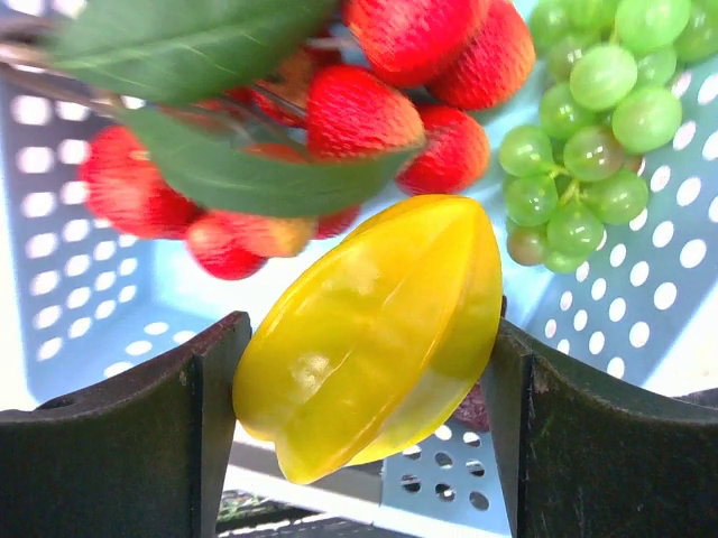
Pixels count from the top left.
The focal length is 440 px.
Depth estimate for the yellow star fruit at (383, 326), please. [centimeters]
10.0
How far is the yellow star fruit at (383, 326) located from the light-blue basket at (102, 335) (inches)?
5.9
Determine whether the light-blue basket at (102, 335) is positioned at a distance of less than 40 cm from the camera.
yes
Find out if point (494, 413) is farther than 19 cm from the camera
no
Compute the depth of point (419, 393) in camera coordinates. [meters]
0.107
